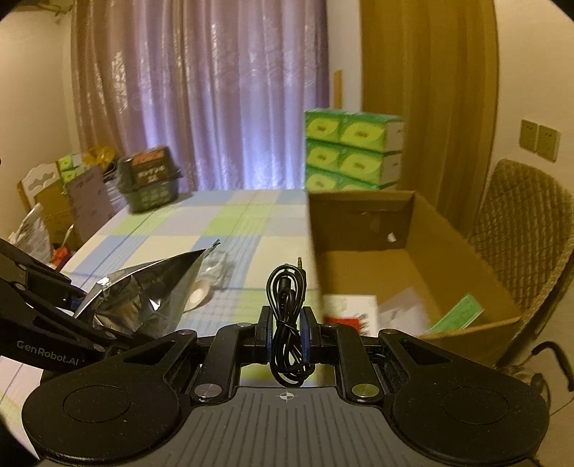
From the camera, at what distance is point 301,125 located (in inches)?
58.24

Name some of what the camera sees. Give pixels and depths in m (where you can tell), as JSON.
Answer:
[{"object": "white carton", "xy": [350, 309], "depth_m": 0.325}, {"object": "coiled black audio cable", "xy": [287, 305]}, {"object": "green card", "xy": [457, 316], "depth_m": 0.234}, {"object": "pouch", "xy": [144, 298], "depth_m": 0.158}, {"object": "open cardboard box", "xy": [395, 212], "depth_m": 0.484}, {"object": "woven chair", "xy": [524, 230]}]

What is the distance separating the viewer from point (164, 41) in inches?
44.49

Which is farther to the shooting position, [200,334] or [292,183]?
[292,183]

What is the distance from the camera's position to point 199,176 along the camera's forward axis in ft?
5.400

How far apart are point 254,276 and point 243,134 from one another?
1329 mm

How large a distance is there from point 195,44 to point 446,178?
152.8 centimetres

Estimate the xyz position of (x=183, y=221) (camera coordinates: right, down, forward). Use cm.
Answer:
(-27.2, -7.4, 68.0)

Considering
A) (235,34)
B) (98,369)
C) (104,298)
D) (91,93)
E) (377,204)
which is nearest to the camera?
(98,369)

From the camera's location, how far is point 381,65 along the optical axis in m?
0.604

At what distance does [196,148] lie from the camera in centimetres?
154.5

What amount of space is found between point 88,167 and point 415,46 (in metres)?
1.672

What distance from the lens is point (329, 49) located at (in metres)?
1.159

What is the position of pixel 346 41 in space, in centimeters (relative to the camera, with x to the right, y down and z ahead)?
(21.9, -75.3, 74.6)

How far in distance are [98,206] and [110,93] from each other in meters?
0.842

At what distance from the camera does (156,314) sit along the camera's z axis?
16.0 centimetres

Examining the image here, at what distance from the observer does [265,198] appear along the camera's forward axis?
30.78 inches

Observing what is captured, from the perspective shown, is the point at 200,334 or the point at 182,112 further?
the point at 182,112
